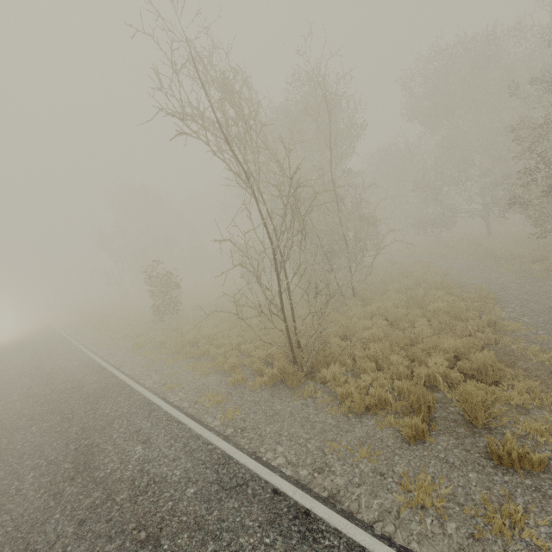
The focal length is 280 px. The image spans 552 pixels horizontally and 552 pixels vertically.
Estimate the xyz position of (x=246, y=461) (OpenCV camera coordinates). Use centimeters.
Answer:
(-52, 320, 478)

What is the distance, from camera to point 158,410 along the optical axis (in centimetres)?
695

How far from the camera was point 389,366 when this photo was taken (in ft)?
23.5

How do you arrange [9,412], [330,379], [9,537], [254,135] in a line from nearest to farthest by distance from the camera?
[9,537] → [330,379] → [9,412] → [254,135]

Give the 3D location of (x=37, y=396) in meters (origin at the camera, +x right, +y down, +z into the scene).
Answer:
(-7.81, 3.94, 9.04)

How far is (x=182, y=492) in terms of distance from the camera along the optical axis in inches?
170

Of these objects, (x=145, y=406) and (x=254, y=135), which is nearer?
(x=145, y=406)

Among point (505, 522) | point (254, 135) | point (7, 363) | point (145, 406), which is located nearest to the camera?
point (505, 522)

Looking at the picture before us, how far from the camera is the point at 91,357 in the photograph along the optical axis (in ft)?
40.9

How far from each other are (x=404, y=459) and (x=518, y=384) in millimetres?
3246

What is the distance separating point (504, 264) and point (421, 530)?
17.4 metres

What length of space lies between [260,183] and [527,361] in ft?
51.9

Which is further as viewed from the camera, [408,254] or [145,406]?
[408,254]

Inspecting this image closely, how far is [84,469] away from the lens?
17.1ft

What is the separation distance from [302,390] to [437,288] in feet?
30.3

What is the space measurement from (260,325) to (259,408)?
20.6 feet

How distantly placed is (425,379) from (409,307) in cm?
491

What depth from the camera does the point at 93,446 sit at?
5.88 m

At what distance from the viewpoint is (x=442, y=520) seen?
3.44 metres

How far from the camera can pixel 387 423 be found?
5.17 meters

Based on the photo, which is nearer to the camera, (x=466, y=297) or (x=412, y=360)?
(x=412, y=360)
